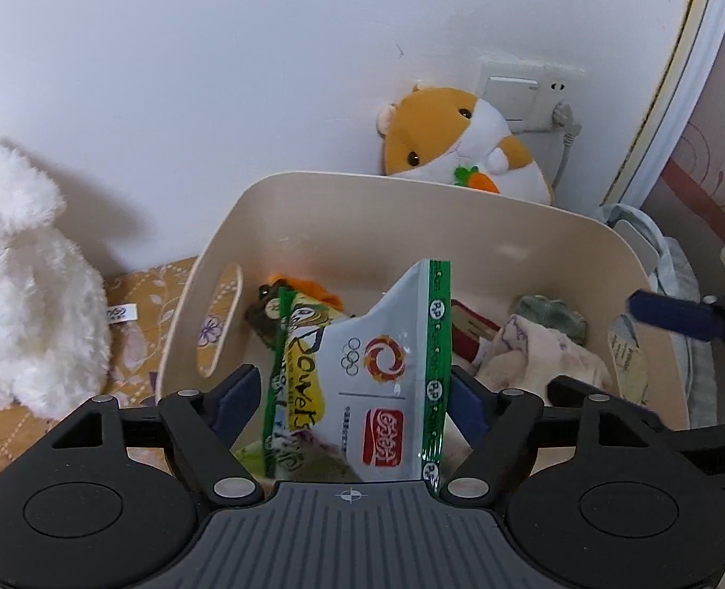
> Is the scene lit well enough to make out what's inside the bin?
Yes, the lighting is good enough to see the items in the bin.
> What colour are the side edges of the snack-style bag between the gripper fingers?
The bag's side edges are green.
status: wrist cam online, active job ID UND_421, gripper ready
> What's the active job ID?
UND_421
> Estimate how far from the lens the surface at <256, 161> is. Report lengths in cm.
It's roughly 32.6 centimetres from the lens.
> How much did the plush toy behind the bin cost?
Can't tell from the photo.
